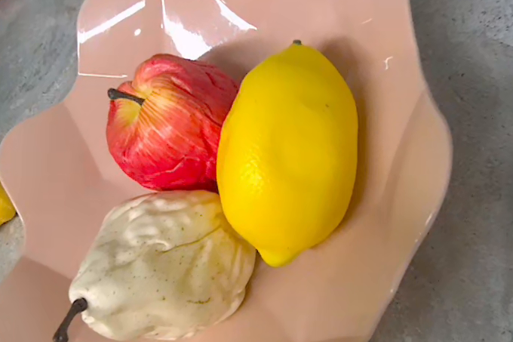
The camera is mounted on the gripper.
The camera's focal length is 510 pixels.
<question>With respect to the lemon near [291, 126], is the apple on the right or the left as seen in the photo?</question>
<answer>left</answer>
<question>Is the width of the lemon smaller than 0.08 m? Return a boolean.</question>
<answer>true</answer>
